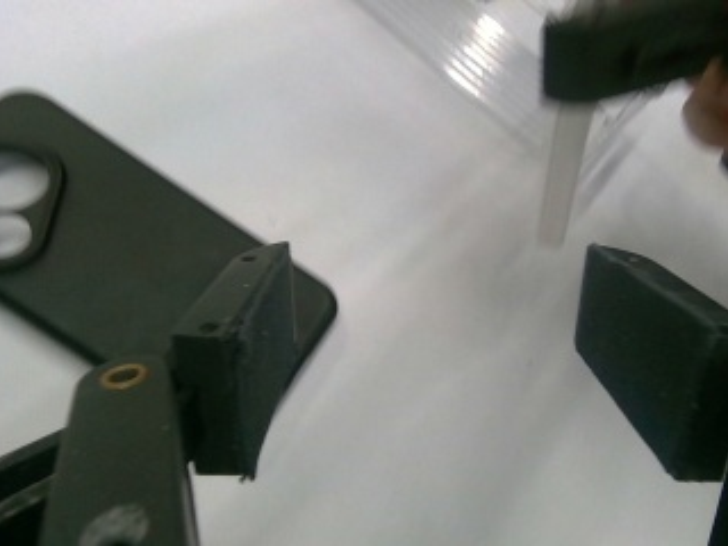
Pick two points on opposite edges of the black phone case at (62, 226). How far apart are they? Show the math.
Real size ≈ 7.7 cm
Edge pixels: (9, 306), (117, 146)
Size in the image = √((117 - 9)² + (306 - 146)²) = 193 px
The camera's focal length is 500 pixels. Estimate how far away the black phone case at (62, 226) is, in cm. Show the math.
Depth = focal length · real size / size in the image = 500 · 7.7 / 193 = 19.9 cm
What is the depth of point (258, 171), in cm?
23.8
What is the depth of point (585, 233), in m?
0.299
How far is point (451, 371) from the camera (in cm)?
22.4
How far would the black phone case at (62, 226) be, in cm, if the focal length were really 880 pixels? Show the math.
Depth = focal length · real size / size in the image = 880 · 7.7 / 193 = 35.1 cm
